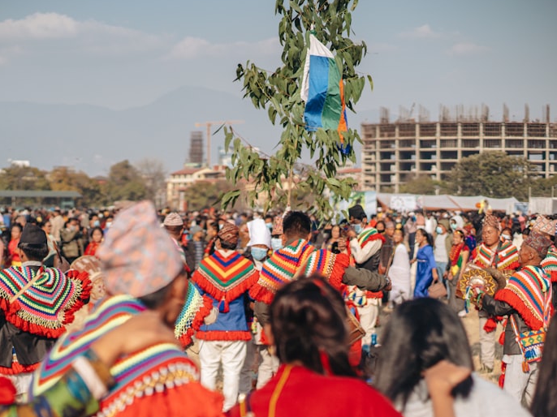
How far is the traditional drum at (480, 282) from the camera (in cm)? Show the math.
Edges: (456, 286), (497, 285)
Physical size ≈ 38.6 cm
Apparent size = √((497 - 456)² + (286 - 285)²) = 41 px
Focal length ≈ 810 px
Depth = focal length · physical size / apparent size = 810 · 38.6 / 41 = 762.6 cm
